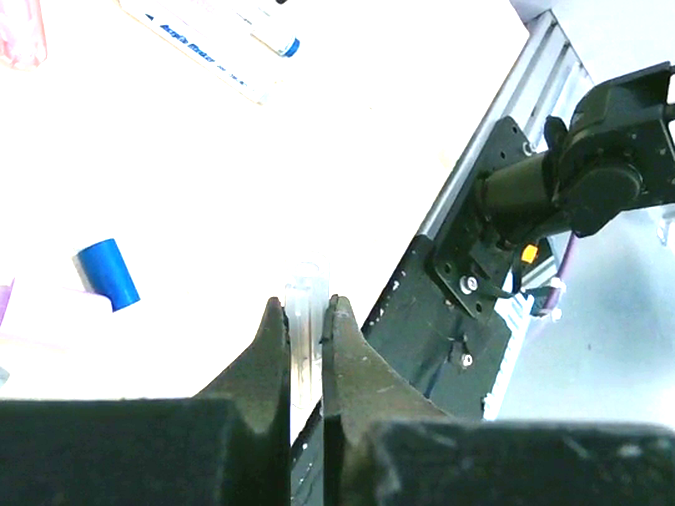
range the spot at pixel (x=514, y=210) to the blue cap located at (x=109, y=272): 0.29 meters.
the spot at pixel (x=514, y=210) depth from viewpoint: 0.40 meters.
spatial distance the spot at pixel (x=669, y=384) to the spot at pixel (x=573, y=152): 0.39 meters.
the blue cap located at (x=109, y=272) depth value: 0.23 meters.
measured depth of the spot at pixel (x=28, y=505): 0.03 meters.
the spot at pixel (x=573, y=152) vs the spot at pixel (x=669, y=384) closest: The spot at pixel (x=573, y=152).
